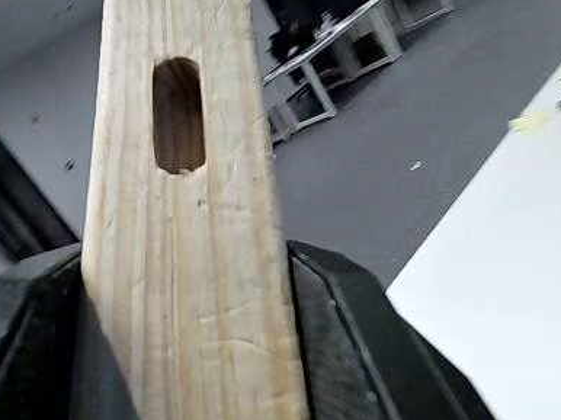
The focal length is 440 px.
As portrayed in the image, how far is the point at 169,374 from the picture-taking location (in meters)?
0.066

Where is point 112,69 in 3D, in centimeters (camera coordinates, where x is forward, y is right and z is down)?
(9.6, -3.7, -3.1)

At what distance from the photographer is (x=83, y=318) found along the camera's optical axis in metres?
0.072

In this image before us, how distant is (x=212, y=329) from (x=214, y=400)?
0.011 m

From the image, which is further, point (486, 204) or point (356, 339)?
point (486, 204)

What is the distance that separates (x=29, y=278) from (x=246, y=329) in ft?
0.119

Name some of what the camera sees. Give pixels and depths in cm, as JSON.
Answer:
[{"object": "slotted leg", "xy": [180, 215], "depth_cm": 8.1}]

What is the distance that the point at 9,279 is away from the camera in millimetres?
64

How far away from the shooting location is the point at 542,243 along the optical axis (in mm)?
543

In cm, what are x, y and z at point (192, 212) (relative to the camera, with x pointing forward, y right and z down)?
(8.2, -1.7, 0.0)

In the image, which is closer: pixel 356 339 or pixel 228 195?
pixel 356 339

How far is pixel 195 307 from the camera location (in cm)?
7.2

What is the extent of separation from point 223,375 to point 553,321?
466 mm

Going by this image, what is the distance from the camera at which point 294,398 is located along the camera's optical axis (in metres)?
0.068

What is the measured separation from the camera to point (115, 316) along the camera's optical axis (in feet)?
0.231

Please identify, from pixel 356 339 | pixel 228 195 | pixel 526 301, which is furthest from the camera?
pixel 526 301

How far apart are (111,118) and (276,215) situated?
41mm

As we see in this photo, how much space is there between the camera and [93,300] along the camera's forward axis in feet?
0.235
